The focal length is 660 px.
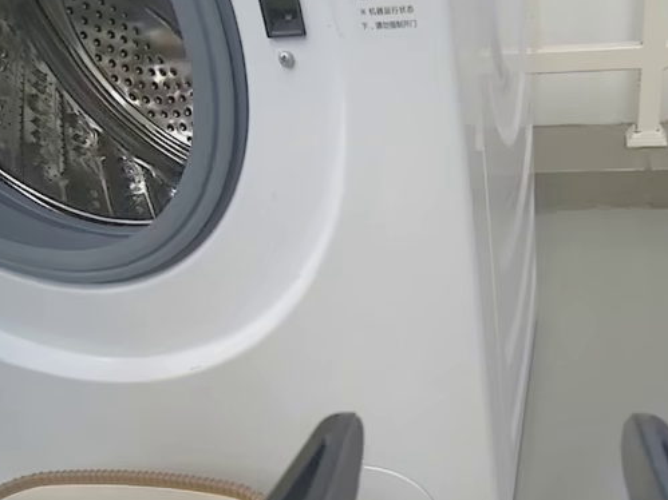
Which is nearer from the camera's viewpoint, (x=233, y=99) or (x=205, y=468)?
(x=233, y=99)

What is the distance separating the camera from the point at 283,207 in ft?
1.37

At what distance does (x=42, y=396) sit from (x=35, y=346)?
1.59 inches

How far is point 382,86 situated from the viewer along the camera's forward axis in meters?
0.34

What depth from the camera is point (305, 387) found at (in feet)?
1.52

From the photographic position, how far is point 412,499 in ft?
1.61

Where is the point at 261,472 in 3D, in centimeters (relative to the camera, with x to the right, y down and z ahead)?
(-5.6, 17.3, 52.4)

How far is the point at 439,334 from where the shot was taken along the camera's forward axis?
40.5cm

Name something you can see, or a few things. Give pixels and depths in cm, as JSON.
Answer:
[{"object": "basket", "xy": [18, 487], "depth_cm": 55.2}]

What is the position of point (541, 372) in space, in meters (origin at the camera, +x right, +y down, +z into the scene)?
(0.232, 0.137, 0.720)

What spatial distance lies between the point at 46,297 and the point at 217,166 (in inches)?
7.52

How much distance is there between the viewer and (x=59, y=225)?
20.75 inches

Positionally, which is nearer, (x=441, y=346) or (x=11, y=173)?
(x=441, y=346)

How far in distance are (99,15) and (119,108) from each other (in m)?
0.08

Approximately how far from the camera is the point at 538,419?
657 mm

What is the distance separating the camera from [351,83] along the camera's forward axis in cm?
34.8

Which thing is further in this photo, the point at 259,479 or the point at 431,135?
the point at 259,479

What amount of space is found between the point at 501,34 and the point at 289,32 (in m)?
0.16
